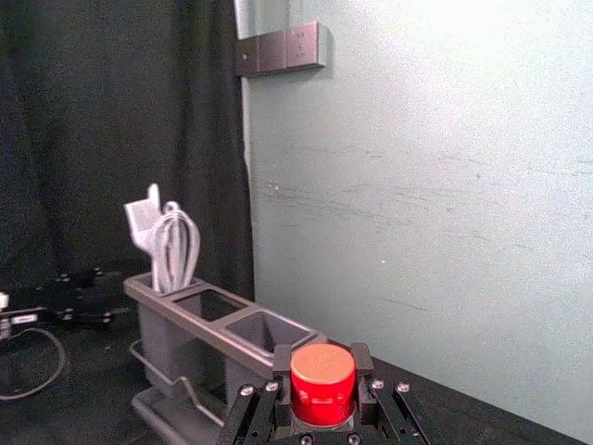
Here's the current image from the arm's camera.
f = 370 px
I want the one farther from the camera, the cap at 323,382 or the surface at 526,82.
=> surface at 526,82
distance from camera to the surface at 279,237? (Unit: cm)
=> 100.9
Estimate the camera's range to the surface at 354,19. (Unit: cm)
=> 75.8
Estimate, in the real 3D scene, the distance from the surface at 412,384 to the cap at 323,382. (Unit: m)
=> 0.404
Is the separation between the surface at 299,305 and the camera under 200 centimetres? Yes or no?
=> yes
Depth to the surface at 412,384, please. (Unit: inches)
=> 18.8
